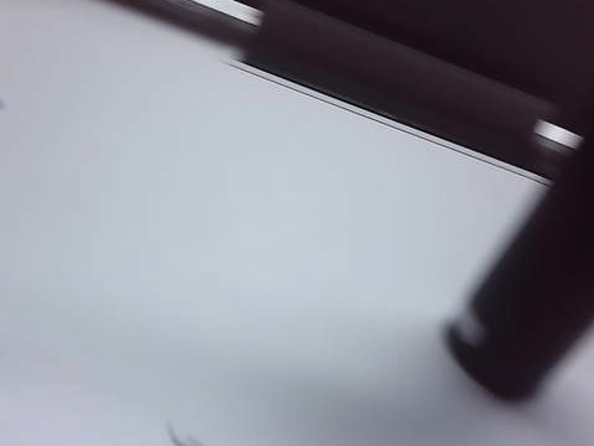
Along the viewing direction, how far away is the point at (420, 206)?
0.484 meters.
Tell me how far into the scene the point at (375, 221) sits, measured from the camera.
0.437 meters.
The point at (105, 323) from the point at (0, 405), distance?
0.061 meters.
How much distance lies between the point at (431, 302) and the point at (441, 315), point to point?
0.012 meters.
